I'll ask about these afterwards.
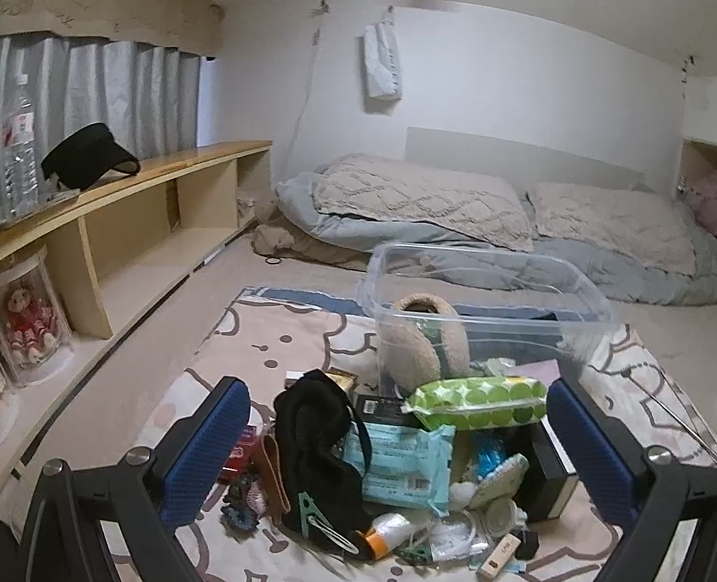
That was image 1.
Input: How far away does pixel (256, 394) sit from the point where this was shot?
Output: 0.545 metres
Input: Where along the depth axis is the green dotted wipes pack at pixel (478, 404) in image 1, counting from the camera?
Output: 0.373 metres
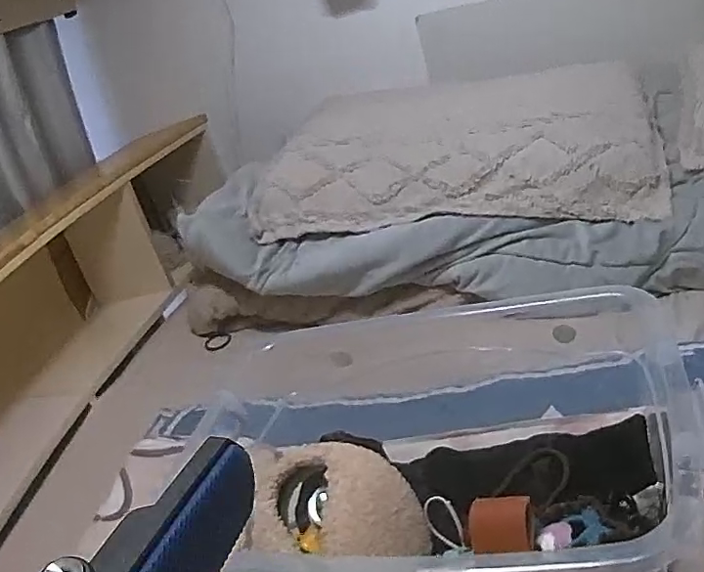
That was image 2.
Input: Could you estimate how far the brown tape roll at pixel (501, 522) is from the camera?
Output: 0.401 metres
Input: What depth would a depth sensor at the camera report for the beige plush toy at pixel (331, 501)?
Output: 0.442 metres
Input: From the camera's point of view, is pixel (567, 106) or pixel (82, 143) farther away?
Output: Pixel (82, 143)
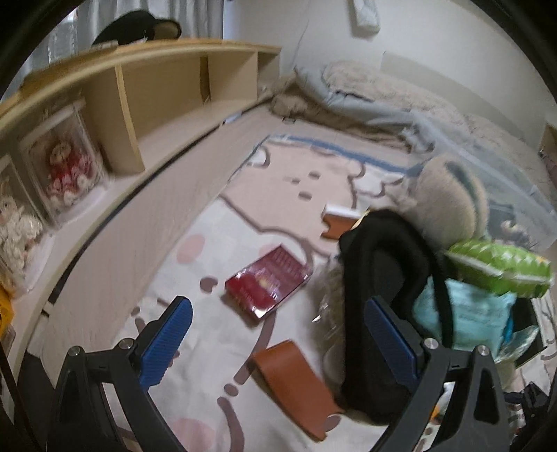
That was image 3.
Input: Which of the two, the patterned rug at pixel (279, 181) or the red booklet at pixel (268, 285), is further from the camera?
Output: The patterned rug
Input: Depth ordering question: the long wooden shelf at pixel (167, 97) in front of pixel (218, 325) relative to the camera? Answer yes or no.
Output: No
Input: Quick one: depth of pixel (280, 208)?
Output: 0.346 metres
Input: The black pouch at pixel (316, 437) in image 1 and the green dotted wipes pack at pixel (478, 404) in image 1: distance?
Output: 0.192 metres
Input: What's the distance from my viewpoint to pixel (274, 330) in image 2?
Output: 1.046 metres
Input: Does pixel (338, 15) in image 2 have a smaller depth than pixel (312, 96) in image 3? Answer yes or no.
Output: No
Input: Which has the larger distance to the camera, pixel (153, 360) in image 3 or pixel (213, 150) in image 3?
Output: Pixel (213, 150) in image 3
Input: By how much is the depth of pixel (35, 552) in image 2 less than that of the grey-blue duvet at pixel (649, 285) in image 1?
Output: 0.195 metres
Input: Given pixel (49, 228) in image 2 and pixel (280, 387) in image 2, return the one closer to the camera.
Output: Pixel (280, 387) in image 2
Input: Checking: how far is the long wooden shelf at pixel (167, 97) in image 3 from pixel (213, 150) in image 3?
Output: 0.408 metres
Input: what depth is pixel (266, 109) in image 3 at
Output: 0.802 metres
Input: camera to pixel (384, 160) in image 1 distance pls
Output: 1.203 metres
